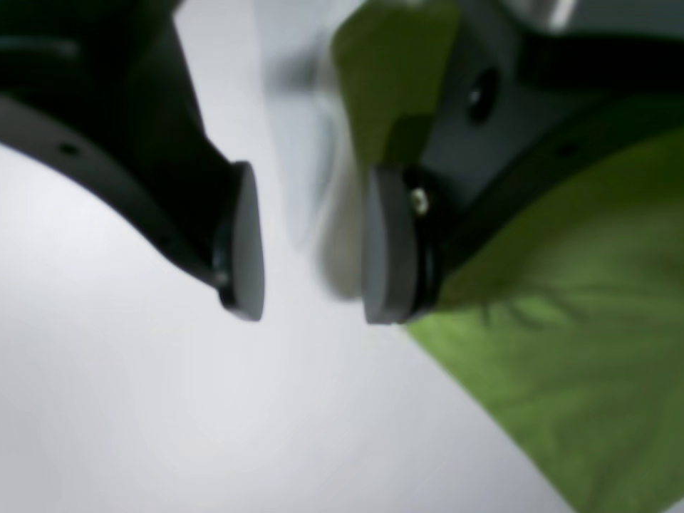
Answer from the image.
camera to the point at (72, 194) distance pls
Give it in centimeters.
It's 14.2 cm away.
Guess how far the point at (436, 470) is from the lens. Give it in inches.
The depth is 6.9 in.
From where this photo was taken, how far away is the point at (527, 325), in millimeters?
Around 171 mm.
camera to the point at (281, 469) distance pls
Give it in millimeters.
I'd say 169 mm.
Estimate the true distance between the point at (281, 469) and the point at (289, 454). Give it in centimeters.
Estimated: 0.8 cm.
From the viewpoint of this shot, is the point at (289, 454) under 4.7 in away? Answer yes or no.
No
